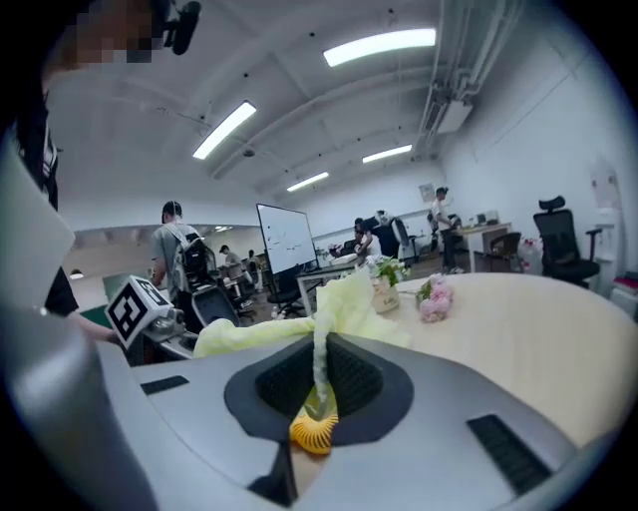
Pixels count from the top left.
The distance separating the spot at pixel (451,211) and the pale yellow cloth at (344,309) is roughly 5.55 m.
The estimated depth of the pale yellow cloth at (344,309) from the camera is 0.12 m.
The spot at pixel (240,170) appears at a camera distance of 3.53 m.
